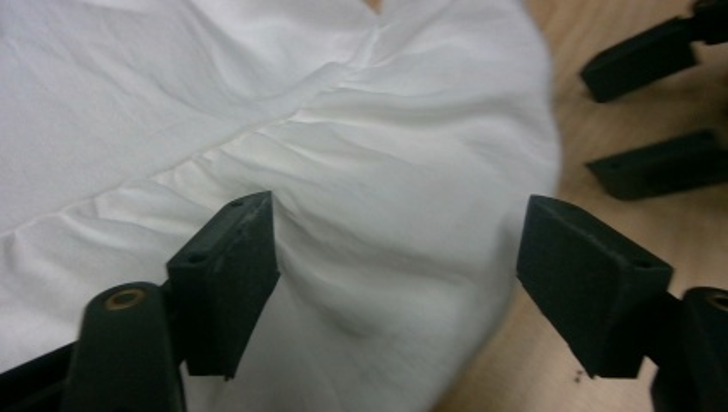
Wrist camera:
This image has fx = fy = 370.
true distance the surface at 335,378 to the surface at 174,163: 14.0 centimeters
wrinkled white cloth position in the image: 258,103
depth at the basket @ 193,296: basket not visible
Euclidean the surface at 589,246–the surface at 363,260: 9.1 centimeters
